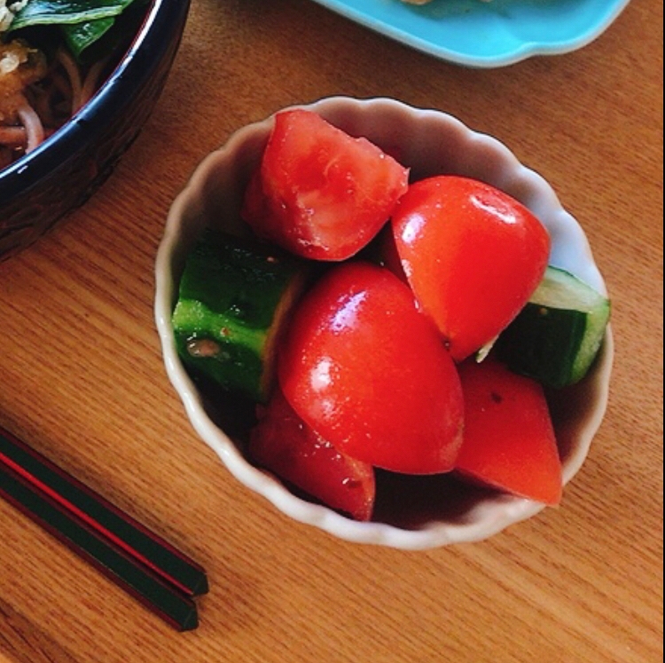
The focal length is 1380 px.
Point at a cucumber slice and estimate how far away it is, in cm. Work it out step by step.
Location: (236, 311)
Endpoints: (227, 390), (243, 239)
Span in the image = √((243 − 227)² + (390 − 239)²) = 152 px
Real span ≈ 3.4 cm
Depth = focal length × real span ÷ span in the image = 1380 × 3.4 ÷ 152 = 30.9 cm
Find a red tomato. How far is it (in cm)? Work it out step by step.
Location: (373, 372)
Endpoints: (316, 285), (435, 471)
Span in the image = √((435 − 316)² + (471 − 285)²) = 221 px
Real span ≈ 4.8 cm
Depth = focal length × real span ÷ span in the image = 1380 × 4.8 ÷ 221 = 30.0 cm
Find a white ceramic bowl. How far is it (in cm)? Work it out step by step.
Location: (425, 158)
Endpoints: (311, 105), (474, 538)
Span in the image = √((474 − 311)² + (538 − 105)²) = 463 px
Real span ≈ 10.9 cm
Depth = focal length × real span ÷ span in the image = 1380 × 10.9 ÷ 463 = 32.5 cm
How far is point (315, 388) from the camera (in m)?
0.296
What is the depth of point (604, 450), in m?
0.353
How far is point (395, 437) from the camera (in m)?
0.293
